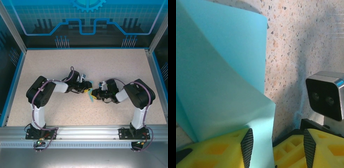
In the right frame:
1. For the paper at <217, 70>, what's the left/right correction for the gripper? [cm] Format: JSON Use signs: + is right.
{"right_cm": -3.2}
